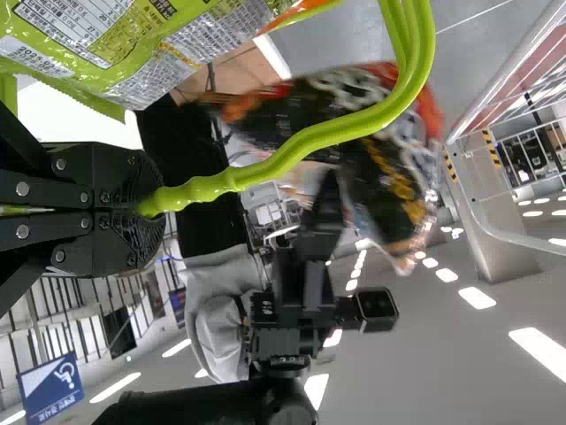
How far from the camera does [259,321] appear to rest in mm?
303

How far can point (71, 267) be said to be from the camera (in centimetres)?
14.9

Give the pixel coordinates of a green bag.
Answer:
[190,58]

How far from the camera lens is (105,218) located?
0.523 ft

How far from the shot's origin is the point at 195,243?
4.787 ft

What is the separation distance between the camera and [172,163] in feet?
4.68

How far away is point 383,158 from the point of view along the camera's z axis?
0.717 feet

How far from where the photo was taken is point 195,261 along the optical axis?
1468mm

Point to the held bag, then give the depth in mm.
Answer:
(380,159), 219 mm
